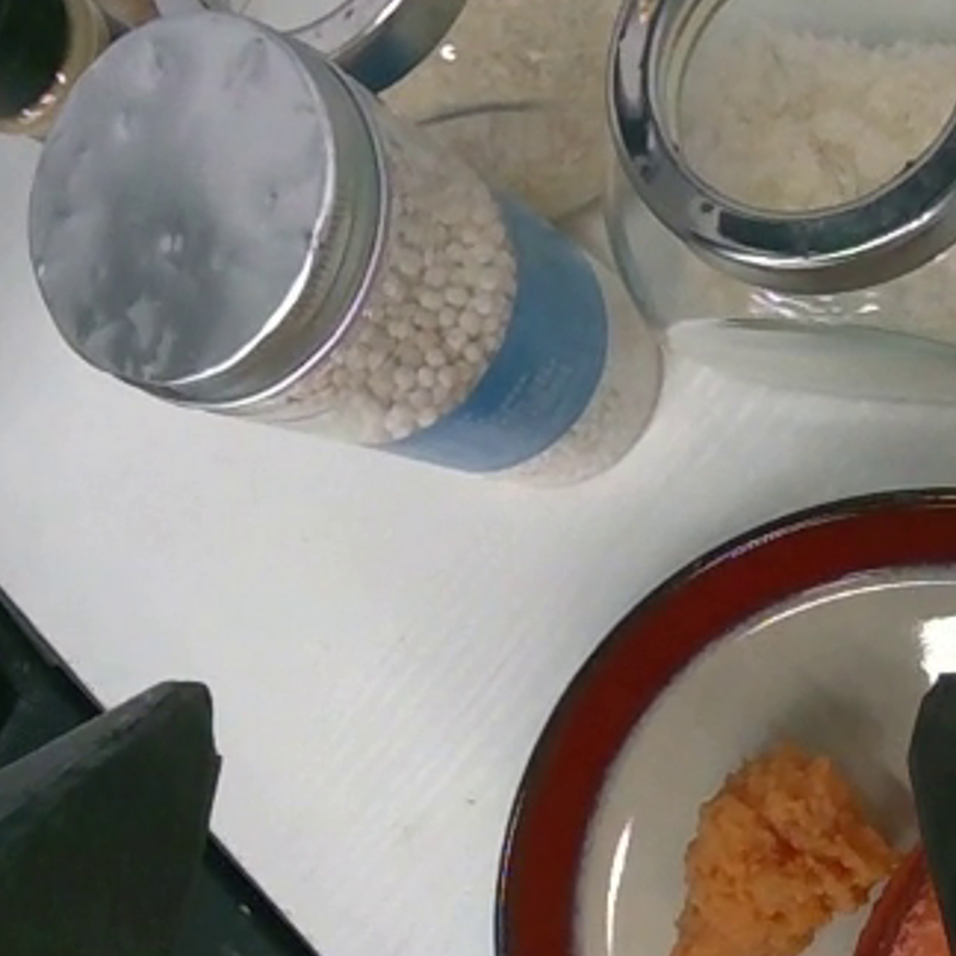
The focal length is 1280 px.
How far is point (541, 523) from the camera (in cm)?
32.8
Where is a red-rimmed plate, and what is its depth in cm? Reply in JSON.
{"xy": [907, 588], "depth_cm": 28.3}
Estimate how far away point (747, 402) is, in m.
0.308
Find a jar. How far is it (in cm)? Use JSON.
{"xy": [290, 272], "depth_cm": 17.9}
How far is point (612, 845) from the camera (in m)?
0.307
